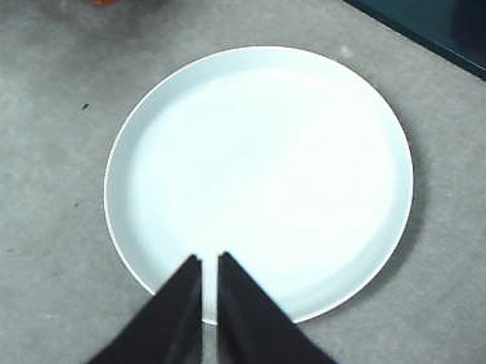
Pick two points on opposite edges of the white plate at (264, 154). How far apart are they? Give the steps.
Actual span: about 18.5 cm
Edges: (104, 186), (411, 181)
Span in the image = sqrt((411 - 104)^2 + (186 - 181)^2) = 307 px
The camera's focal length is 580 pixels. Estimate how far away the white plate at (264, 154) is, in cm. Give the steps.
Depth = focal length * actual span / span in the image = 580 * 18.5 / 307 = 35.0 cm
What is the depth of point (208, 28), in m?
0.433
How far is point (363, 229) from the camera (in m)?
0.334
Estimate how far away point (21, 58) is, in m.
0.455
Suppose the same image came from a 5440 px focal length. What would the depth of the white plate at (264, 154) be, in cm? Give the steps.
Depth = focal length * actual span / span in the image = 5440 * 18.5 / 307 = 327.8 cm
